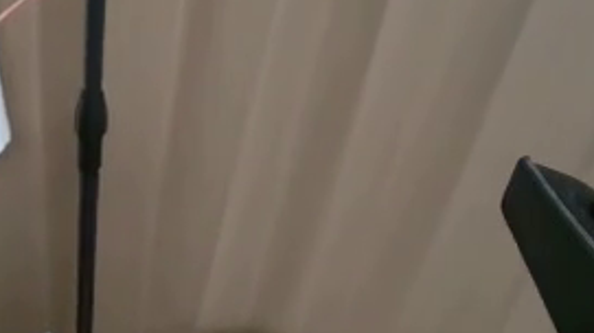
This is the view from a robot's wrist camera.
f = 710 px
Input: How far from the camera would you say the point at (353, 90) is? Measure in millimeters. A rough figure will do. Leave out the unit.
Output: 1075
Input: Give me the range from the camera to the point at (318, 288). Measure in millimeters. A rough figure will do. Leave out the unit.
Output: 1329
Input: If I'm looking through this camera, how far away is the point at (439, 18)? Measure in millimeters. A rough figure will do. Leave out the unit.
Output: 1011
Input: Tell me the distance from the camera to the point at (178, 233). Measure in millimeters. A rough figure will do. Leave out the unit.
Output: 1263
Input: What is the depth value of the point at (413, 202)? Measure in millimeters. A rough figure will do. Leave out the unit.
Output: 1223
